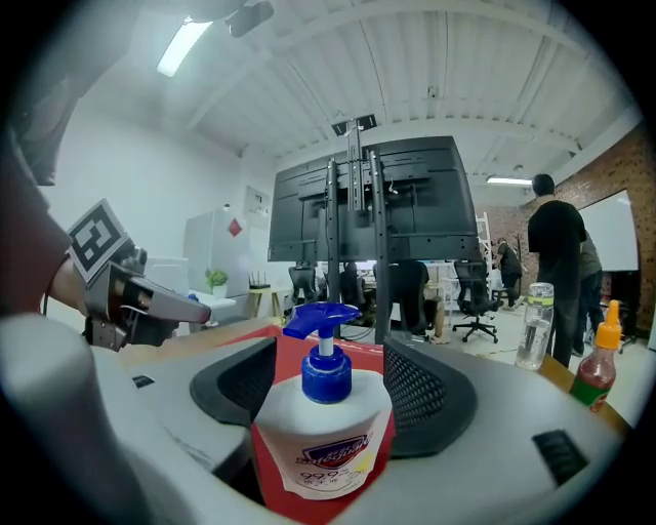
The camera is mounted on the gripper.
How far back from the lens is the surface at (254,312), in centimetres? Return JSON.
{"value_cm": 189.0}

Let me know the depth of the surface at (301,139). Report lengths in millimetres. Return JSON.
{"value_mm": 2165}

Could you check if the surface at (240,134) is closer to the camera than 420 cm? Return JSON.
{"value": true}

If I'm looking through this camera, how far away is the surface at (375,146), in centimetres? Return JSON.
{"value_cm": 77.3}

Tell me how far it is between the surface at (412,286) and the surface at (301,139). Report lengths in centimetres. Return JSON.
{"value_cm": 266.9}

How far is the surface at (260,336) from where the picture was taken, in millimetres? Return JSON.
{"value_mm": 442}

